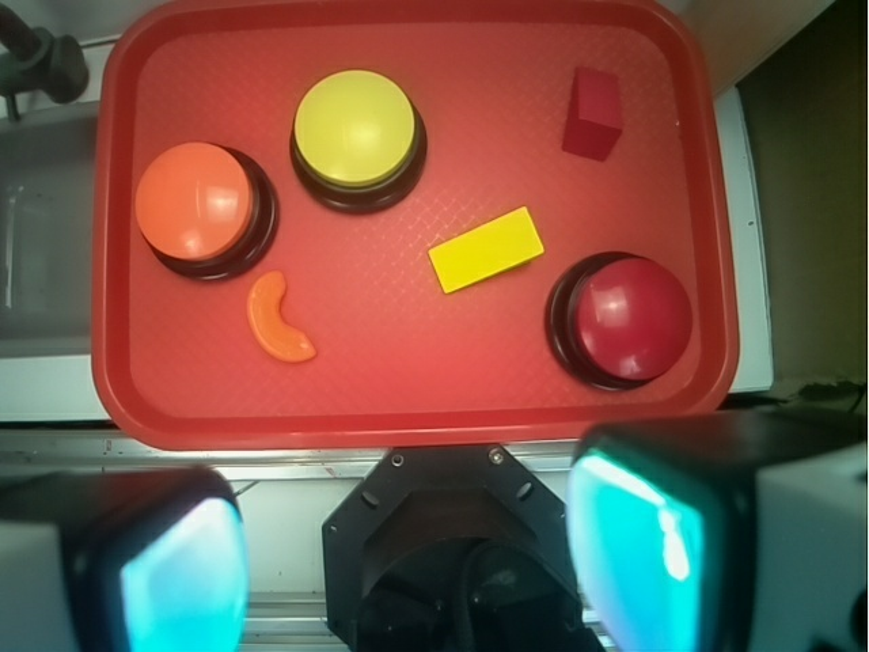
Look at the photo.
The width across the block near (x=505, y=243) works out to 3 centimetres.
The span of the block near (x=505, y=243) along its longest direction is 7 centimetres.
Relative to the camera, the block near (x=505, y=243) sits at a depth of 27 centimetres.
